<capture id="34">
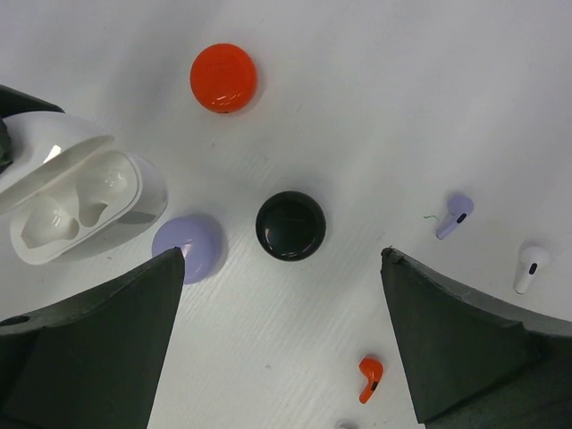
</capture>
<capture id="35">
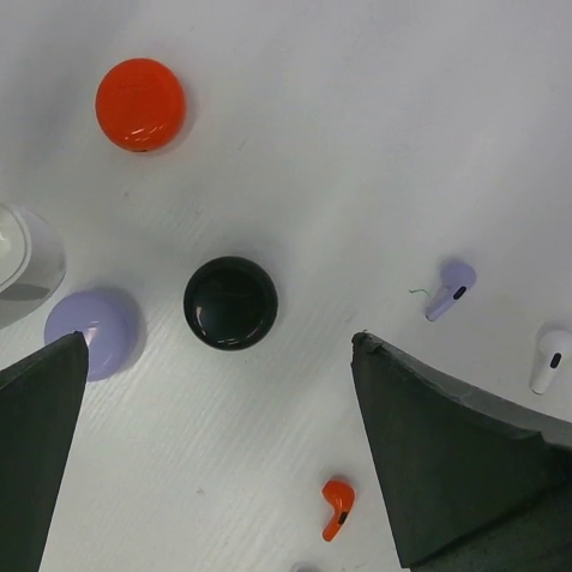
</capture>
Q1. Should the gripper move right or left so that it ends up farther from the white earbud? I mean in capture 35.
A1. left

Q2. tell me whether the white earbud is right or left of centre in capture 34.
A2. right

